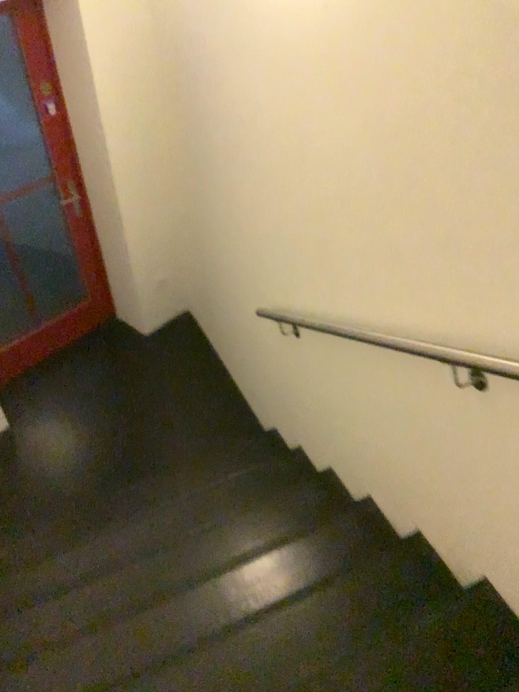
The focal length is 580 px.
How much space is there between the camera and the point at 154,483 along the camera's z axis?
2990 millimetres

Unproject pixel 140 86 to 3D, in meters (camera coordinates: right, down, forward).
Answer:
(-0.61, -1.30, 3.00)

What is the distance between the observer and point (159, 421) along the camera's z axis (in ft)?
11.3

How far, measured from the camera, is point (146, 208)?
342 cm

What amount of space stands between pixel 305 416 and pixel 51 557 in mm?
1275

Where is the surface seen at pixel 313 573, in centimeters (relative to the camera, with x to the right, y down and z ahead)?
(19, 82, 204)

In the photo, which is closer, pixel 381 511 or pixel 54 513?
pixel 381 511

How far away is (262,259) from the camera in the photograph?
2.58m

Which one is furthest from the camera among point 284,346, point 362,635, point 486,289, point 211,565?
point 284,346

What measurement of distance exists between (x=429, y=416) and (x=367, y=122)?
0.86 m

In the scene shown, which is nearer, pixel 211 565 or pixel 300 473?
pixel 211 565

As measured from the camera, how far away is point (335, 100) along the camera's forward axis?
1650 mm

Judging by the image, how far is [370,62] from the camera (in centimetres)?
146

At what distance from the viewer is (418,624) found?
1698 millimetres

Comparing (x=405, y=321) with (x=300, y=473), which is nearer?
(x=405, y=321)

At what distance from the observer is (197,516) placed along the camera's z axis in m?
2.59

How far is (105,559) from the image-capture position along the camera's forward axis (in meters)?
2.40

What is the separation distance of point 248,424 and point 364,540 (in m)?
1.35

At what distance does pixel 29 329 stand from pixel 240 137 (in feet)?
6.92

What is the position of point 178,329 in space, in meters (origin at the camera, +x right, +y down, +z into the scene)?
(-0.56, -0.06, 4.04)

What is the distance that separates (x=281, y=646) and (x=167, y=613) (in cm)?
45

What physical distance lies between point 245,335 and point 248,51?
57.8 inches

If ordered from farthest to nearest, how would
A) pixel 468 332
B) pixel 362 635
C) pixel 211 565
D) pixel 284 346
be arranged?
pixel 284 346 → pixel 211 565 → pixel 362 635 → pixel 468 332
